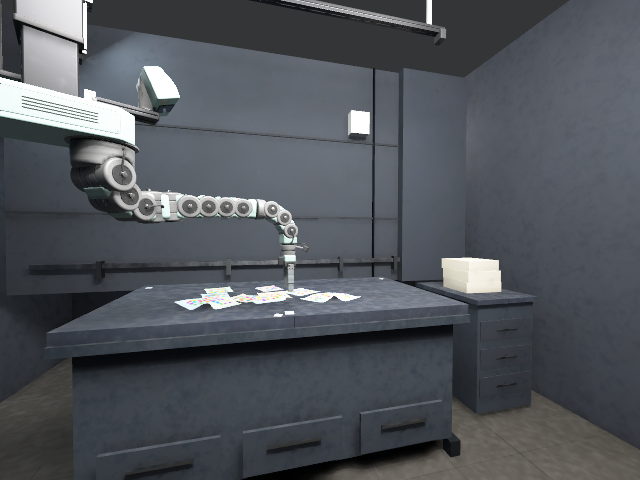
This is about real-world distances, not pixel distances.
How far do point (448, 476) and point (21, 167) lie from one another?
3.095 m

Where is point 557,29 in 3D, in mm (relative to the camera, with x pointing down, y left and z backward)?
(-1437, -1621, -1911)

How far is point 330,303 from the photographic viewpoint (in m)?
1.451

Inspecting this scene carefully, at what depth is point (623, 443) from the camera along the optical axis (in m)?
1.556

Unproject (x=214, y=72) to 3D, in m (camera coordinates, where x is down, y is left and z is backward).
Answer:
(-1.273, 0.802, -2.128)

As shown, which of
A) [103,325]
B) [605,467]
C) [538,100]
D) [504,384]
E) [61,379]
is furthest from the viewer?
[61,379]

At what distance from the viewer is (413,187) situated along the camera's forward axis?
2464 millimetres

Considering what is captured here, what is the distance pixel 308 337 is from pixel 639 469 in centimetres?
177.2

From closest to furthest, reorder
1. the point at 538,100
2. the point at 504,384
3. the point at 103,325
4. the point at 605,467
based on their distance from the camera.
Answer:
the point at 103,325 < the point at 605,467 < the point at 504,384 < the point at 538,100

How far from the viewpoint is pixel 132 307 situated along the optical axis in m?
1.362

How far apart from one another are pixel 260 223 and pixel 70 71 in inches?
60.39

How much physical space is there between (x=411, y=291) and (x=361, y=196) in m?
0.995

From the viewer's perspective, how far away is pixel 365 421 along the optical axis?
1.309 m

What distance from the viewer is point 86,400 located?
108.4cm

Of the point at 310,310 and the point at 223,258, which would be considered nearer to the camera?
the point at 310,310

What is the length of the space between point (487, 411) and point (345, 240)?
4.980ft

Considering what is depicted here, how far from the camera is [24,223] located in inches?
73.32

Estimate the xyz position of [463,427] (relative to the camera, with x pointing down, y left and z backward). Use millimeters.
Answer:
(1127, -862, -1682)

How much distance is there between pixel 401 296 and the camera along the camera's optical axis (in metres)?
1.620

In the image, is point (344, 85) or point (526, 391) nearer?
point (526, 391)

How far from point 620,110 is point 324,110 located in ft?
6.106

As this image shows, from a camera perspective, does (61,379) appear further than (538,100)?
Yes

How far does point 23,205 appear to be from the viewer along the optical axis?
73.19 inches
